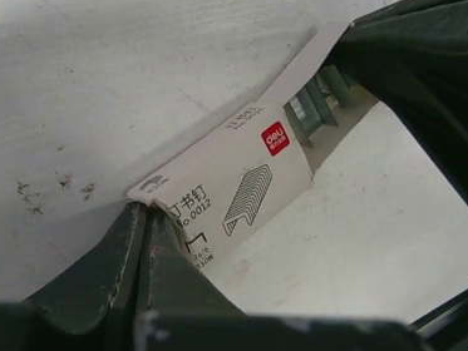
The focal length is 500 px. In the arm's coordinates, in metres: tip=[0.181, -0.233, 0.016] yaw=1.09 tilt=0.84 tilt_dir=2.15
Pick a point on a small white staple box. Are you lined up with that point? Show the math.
Small white staple box: pixel (235, 192)
Spot straight below the gripper: (140, 213)
Gap right in the picture: about 0.022 m
Gap up in the picture: about 0.008 m
Picture right, in the arm's axes = (cos(yaw), sin(yaw)) = (cos(1.09), sin(1.09)) = (0.462, 0.887)
Picture up, in the arm's axes = (-sin(yaw), cos(yaw)) = (-0.887, 0.462)
Move = gap right * picture right + gap up * picture up = 0.022 * (0.462, 0.887) + 0.008 * (-0.887, 0.462) = (0.003, 0.023) m
Target = tip + move = (0.181, -0.233) + (0.003, 0.023) = (0.184, -0.210) m
Length of the move = sqrt(0.003^2 + 0.023^2) = 0.023 m
Lined up (within 0.02 m)? 0.023 >= 0.02, so no
